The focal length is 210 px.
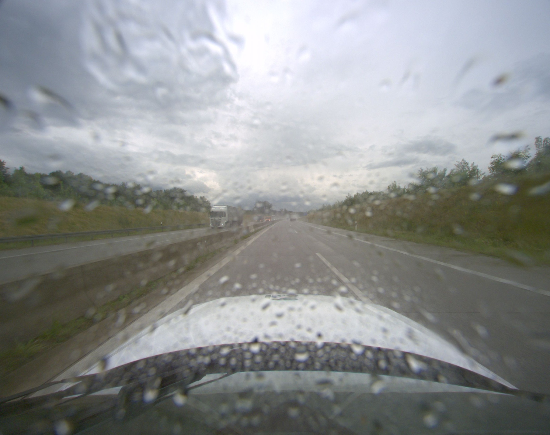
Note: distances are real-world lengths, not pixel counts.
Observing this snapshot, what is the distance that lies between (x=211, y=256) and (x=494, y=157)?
26.7m

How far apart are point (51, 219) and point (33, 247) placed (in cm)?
930

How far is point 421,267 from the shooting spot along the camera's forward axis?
19.9ft

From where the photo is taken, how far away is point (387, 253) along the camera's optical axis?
8.24m

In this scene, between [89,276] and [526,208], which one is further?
[526,208]

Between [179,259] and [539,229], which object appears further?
[539,229]

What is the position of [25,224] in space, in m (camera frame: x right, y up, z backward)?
(-20.69, -0.65, -16.83)

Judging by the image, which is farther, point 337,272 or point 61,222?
point 61,222

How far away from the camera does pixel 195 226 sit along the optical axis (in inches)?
316

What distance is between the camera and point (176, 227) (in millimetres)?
7748

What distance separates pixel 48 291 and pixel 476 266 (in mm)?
9493

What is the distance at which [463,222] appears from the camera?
14.7m

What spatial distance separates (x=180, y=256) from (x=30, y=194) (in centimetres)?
2725

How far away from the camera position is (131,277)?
432cm

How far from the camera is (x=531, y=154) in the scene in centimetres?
1753

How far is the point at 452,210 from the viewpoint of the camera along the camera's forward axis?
17405 millimetres

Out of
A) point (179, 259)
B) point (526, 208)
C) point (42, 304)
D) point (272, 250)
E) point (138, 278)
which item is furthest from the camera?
point (526, 208)

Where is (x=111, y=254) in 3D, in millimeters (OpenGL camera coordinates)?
(-3333, -745, -4085)

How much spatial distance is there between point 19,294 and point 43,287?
26 centimetres

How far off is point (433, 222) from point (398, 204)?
11905 mm

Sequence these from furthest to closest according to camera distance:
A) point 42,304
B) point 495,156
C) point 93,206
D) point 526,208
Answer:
point 93,206 → point 495,156 → point 526,208 → point 42,304

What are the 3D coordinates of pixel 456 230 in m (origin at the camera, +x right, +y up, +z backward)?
(12.22, -0.98, -14.19)

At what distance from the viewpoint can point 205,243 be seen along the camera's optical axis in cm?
808
